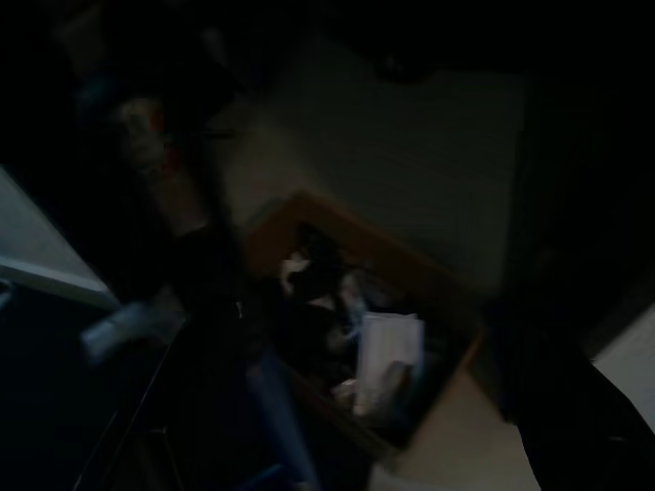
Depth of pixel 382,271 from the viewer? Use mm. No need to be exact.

805

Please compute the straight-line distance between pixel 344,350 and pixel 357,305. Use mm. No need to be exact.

81

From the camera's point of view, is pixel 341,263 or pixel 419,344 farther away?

pixel 341,263

